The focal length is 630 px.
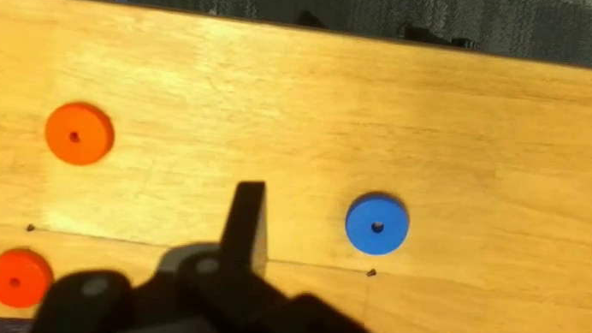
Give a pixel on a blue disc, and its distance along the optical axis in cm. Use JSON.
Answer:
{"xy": [377, 222], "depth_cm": 37.7}

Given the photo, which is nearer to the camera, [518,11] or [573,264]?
[573,264]

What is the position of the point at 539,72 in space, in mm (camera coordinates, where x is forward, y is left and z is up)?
(352, -140, 54)

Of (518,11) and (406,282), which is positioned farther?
(518,11)

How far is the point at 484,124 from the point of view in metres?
0.363

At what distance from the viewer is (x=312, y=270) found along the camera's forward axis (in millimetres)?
398

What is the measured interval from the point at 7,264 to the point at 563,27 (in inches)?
43.89

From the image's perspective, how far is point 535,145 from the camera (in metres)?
0.367

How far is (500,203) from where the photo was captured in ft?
1.244

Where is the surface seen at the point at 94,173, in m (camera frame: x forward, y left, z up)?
(0.382, 0.120, -0.004)

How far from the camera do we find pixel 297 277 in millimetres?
400

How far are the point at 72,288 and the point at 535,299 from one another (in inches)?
13.86

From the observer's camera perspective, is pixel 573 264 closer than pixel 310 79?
No

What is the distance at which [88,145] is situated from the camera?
36.6 cm

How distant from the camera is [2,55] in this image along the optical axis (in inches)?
14.19

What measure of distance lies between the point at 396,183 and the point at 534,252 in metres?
0.098

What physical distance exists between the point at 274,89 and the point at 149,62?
73 millimetres

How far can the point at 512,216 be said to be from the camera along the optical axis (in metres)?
0.381
